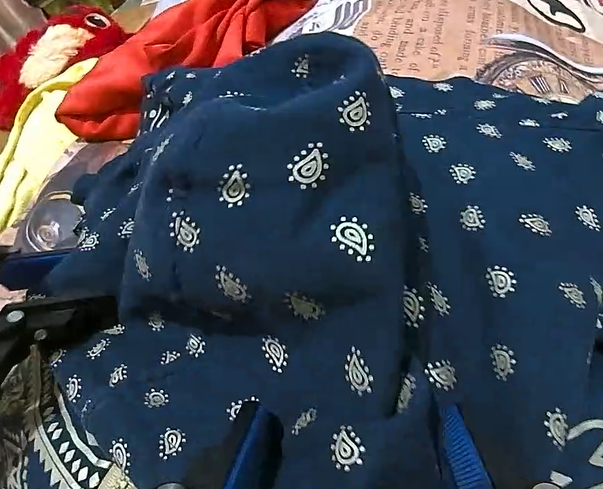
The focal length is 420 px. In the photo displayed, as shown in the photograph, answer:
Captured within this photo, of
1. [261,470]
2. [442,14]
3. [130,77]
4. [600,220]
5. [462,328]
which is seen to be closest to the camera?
[261,470]

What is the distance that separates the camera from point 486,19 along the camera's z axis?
0.26m

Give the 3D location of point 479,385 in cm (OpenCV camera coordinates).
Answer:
(5.1, 4.0, 10.8)

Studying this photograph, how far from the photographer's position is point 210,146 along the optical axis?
121mm

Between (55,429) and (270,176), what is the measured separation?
12.2 cm

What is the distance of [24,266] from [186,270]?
0.379 ft

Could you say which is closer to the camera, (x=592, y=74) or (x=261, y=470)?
(x=261, y=470)

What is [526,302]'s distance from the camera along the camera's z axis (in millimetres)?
120

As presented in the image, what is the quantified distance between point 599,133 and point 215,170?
0.552 feet

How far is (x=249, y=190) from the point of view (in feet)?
0.40

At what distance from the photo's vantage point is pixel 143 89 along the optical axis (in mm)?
357

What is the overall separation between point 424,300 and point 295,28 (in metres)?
0.37

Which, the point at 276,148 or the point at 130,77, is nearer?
the point at 276,148

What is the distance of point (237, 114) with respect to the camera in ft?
0.39

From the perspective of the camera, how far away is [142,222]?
0.14 m

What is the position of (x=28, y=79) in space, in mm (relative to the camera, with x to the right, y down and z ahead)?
(-496, -316, 597)

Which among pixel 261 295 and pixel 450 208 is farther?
pixel 450 208

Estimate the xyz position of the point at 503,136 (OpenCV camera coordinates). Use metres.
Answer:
(0.086, -0.050, 0.165)

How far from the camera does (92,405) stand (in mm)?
125

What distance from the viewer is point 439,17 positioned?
0.896 ft

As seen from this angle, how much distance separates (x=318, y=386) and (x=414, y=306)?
0.116 ft

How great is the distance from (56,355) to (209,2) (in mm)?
380

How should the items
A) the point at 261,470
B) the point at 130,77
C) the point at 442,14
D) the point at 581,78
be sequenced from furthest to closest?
the point at 130,77 → the point at 442,14 → the point at 581,78 → the point at 261,470
